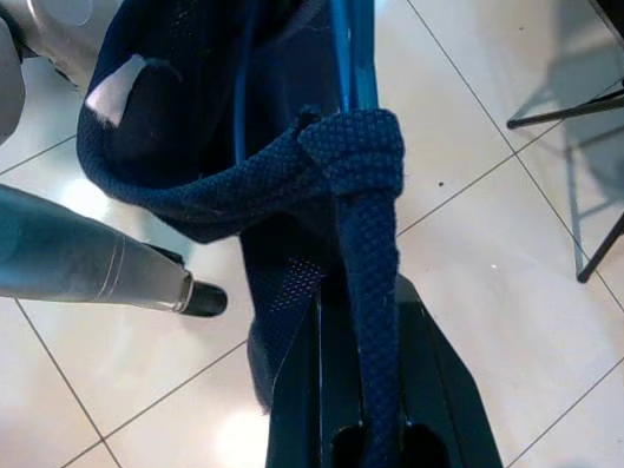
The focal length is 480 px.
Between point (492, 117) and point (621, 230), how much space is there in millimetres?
376

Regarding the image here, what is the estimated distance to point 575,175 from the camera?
113.0cm

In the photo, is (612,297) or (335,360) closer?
(335,360)

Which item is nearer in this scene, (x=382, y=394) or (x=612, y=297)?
(x=382, y=394)

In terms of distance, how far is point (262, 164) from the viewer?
76mm

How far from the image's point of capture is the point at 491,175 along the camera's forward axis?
1097 millimetres

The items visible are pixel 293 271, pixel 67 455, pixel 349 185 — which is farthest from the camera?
pixel 67 455

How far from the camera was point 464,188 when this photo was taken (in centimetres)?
108.3

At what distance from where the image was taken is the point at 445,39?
3.717ft

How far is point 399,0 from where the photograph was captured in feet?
3.707

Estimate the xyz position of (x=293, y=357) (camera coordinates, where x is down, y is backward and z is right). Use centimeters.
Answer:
(1.9, -7.4, -0.3)

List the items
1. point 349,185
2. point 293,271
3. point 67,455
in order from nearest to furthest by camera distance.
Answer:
point 349,185 → point 293,271 → point 67,455

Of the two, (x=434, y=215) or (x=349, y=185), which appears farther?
(x=434, y=215)

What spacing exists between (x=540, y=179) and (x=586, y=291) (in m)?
0.278

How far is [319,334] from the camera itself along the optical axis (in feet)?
0.247

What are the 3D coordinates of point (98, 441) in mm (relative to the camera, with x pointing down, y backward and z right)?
(380, -897, -391)

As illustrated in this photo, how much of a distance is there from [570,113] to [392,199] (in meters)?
1.064

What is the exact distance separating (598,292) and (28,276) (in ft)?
3.724

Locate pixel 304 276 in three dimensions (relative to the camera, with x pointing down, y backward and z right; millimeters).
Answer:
(10, -116, -2)

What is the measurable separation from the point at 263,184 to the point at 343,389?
0.034m

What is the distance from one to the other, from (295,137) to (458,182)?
1.072 metres

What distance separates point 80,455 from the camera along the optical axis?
888 mm

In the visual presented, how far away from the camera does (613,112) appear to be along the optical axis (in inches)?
46.15
